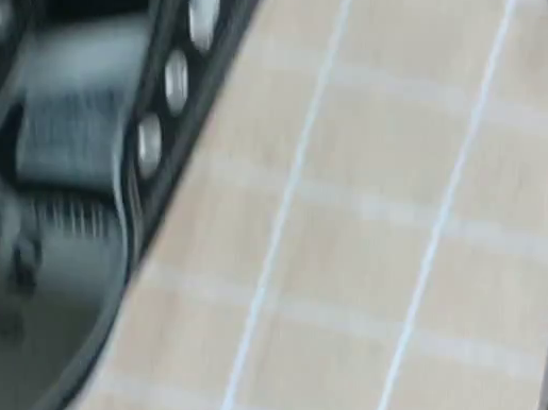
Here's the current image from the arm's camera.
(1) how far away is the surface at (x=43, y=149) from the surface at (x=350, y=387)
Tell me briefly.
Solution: From the surface at (x=350, y=387) to the surface at (x=43, y=149) it is 13.6 centimetres.
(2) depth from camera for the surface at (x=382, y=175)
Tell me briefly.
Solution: Relative to the camera, the surface at (x=382, y=175) sits at a depth of 29.6 centimetres.
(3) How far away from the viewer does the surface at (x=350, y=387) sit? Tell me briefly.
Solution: The camera is separated from the surface at (x=350, y=387) by 30.2 centimetres.
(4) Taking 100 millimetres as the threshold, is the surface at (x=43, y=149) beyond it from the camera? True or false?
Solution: true
